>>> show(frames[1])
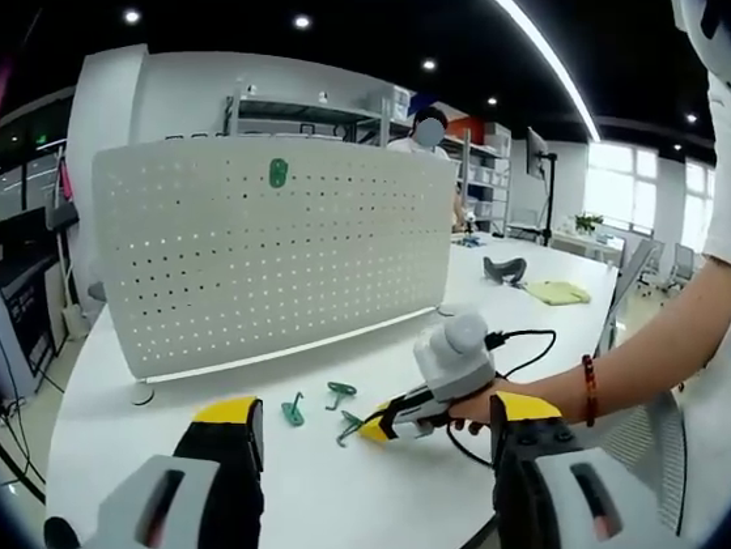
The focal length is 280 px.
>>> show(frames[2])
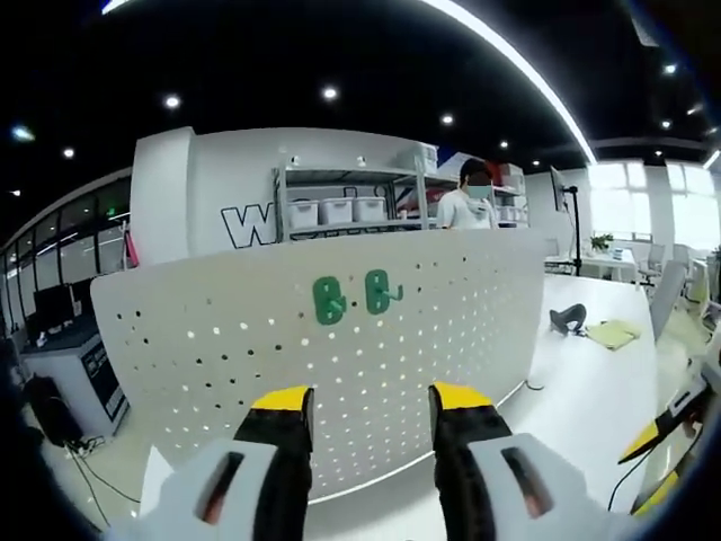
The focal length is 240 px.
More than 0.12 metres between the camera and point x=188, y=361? yes
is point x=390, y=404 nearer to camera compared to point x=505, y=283 yes
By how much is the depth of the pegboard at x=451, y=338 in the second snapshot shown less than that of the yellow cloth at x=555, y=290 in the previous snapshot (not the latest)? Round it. 0.5 metres
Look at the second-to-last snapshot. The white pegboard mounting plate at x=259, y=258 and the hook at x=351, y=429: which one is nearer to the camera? the hook
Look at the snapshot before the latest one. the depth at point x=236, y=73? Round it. 2.0 metres
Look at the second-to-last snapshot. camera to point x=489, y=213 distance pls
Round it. 4.4 metres
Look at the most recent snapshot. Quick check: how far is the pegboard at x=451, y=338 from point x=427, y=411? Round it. 0.1 metres
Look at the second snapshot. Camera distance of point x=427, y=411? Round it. 0.3 metres
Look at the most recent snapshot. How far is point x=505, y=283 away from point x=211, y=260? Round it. 0.4 metres
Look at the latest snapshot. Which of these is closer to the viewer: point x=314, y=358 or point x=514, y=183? point x=314, y=358
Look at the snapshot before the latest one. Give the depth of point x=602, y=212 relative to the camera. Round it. 3.8 metres
